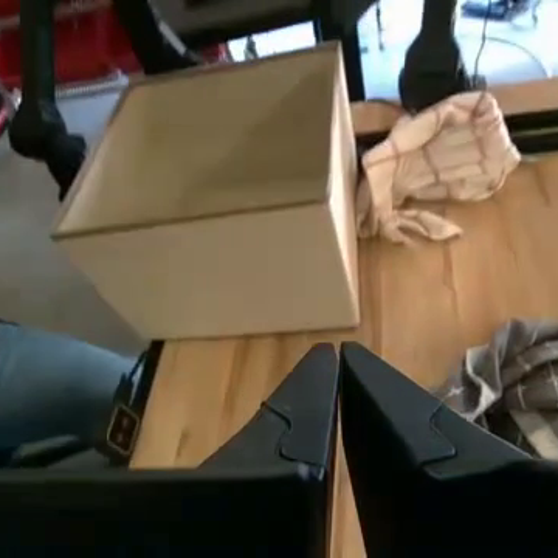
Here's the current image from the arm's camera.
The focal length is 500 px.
Side of the box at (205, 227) with respect to the end effector: left or right? Answer in JSON.
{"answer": "left"}
Horizontal and vertical move so the jaws point at the grey towel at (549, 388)? Give it in mm. Roughly is fine. Answer in JSON. Use signs: + is right and up.
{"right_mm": 215, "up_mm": -187}
Forward distance along the tool axis, fingertips to the box? Give it in mm. Roughly is fine. Answer in JSON.
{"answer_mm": 365}
